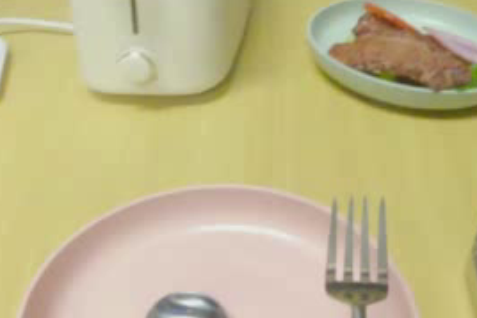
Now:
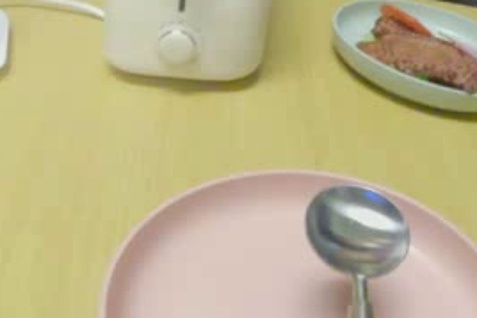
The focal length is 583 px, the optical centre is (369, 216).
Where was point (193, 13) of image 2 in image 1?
[147, 34]
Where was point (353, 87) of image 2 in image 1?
[325, 91]
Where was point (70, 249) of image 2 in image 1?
[29, 262]
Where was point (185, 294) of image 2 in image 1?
[114, 303]
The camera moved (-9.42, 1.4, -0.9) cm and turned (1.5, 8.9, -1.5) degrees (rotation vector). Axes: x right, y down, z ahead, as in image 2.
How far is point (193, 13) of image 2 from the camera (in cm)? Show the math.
Same point in image 1: (147, 34)
Lens distortion: too large to triangulate
Depth by eye ≈ 37.2 cm
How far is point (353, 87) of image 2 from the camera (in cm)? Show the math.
Same point in image 1: (325, 91)
Lens distortion: too large to triangulate
Depth by eye ≈ 48.6 cm
